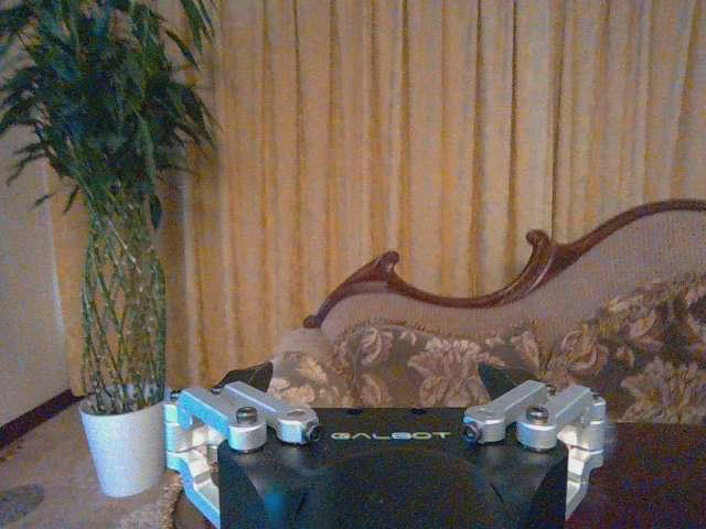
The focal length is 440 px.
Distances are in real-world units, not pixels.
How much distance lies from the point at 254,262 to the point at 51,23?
125.5cm

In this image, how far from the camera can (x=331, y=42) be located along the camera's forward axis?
2098mm

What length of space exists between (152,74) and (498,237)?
63.80 inches

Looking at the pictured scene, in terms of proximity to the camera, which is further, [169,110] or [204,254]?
[204,254]

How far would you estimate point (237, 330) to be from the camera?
229.8 centimetres

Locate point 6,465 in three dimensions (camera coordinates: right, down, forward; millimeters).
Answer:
(-1503, 842, 1853)

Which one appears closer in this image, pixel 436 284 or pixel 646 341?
pixel 646 341

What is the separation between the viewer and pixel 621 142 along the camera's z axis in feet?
6.805

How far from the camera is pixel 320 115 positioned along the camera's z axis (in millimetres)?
2141

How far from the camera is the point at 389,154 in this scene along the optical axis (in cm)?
212.0

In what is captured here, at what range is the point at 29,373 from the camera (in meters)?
2.156

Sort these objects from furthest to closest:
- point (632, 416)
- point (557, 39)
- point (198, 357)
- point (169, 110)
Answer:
point (198, 357), point (557, 39), point (169, 110), point (632, 416)

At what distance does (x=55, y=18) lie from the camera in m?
1.370

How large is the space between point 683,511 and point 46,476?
2.190 m

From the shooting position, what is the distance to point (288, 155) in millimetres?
2184

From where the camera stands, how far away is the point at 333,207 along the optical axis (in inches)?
87.40

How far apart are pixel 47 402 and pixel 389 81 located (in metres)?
2.402

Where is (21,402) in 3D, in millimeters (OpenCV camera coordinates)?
(-1643, 653, 2114)

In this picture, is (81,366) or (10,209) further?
(81,366)

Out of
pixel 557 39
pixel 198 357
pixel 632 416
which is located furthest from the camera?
pixel 198 357

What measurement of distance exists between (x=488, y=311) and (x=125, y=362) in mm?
1450

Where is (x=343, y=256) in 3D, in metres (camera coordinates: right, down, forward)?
(-0.061, -0.072, 2.237)

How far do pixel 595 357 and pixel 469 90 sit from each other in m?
1.347
